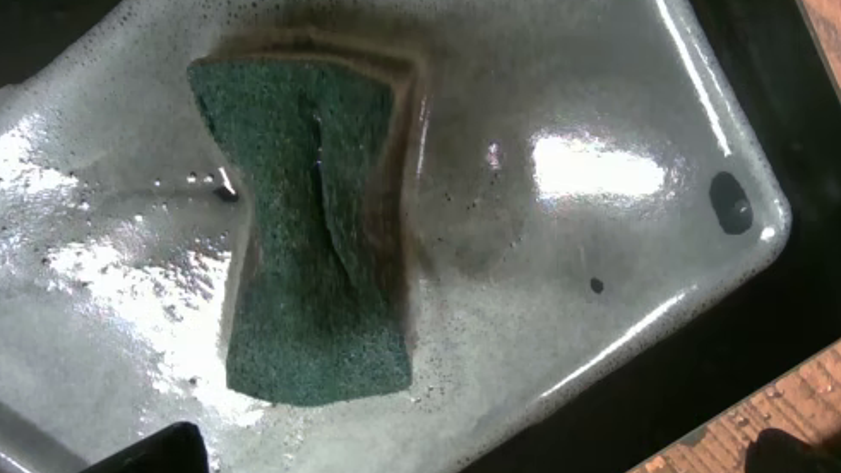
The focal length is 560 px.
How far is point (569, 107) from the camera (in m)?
0.157
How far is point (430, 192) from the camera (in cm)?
16.3
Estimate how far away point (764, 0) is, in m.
0.128
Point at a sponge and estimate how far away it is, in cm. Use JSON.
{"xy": [297, 110], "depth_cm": 12.6}
